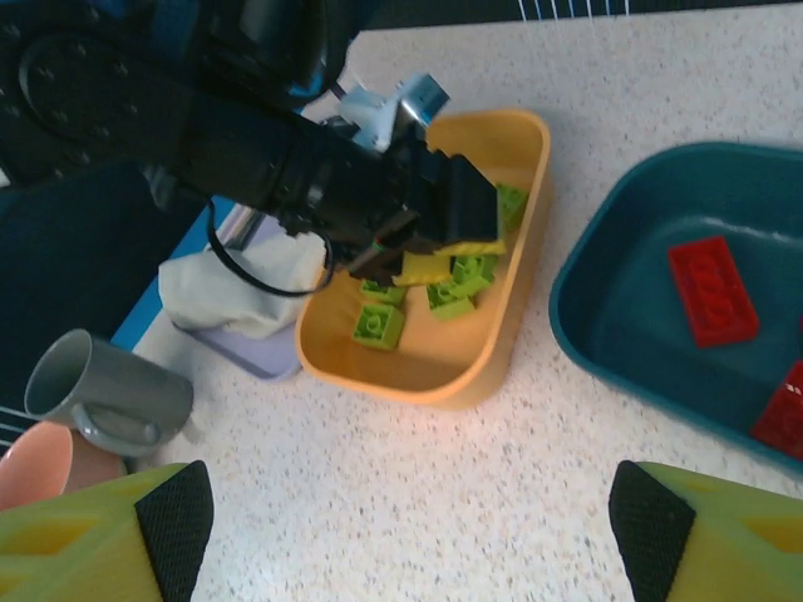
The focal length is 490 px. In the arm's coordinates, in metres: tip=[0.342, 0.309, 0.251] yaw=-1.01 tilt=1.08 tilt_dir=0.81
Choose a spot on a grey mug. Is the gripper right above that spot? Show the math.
Grey mug: pixel (107, 390)
Going straight down, the gripper lands at: (592, 572)
Gap right in the image ≈ -0.352 m
Gap up in the image ≈ 0.143 m
Image right, in the arm's axes = (cos(yaw), sin(yaw)) = (cos(-1.01), sin(-1.01)) = (0.532, -0.847)
Image up, in the arm's axes = (-sin(yaw), cos(yaw)) = (0.847, 0.532)
Move = gap right * image right + gap up * image up = -0.352 * (0.532, -0.847) + 0.143 * (0.847, 0.532) = (-0.066, 0.374) m
New position = tip + move = (0.342, 0.309) + (-0.066, 0.374) = (0.276, 0.683) m
Distance to move = sqrt((-0.066)^2 + 0.374^2) = 0.380 m
Lined up (within 0.02 m)? 0.380 >= 0.02, so no
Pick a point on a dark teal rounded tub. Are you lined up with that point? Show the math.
Dark teal rounded tub: pixel (590, 295)
Going straight down, the gripper lands at: (592, 572)
Gap right in the image ≈ 0.035 m
Gap up in the image ≈ 0.161 m
Image right, in the arm's axes = (cos(yaw), sin(yaw)) = (cos(-1.01), sin(-1.01)) = (0.532, -0.847)
Image up, in the arm's axes = (-sin(yaw), cos(yaw)) = (0.847, 0.532)
Move = gap right * image right + gap up * image up = 0.035 * (0.532, -0.847) + 0.161 * (0.847, 0.532) = (0.155, 0.056) m
New position = tip + move = (0.342, 0.309) + (0.155, 0.056) = (0.497, 0.365) m
Distance to move = sqrt(0.155^2 + 0.056^2) = 0.165 m
Lined up (within 0.02 m)? 0.165 >= 0.02, so no
